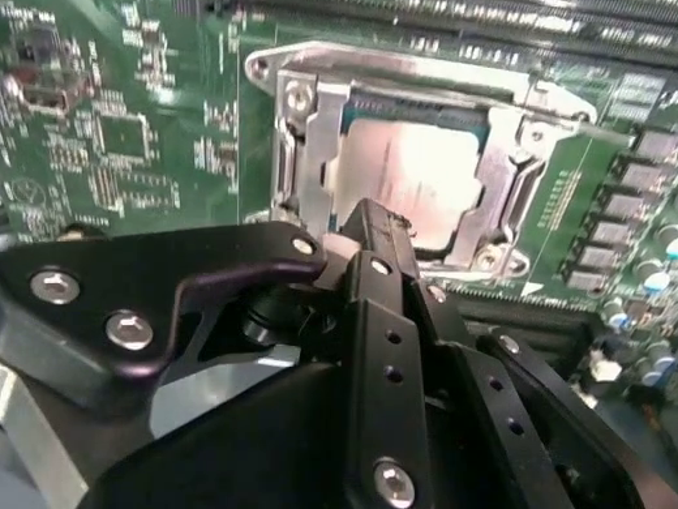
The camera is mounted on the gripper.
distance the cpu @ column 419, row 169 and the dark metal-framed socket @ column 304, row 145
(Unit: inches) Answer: Straight line: 1.4 inches.
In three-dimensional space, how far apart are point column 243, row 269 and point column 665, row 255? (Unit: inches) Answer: Close to 6.1 inches.
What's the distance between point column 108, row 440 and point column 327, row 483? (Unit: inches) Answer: Just about 1.1 inches.
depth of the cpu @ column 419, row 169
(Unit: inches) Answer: Its depth is about 6.3 inches.
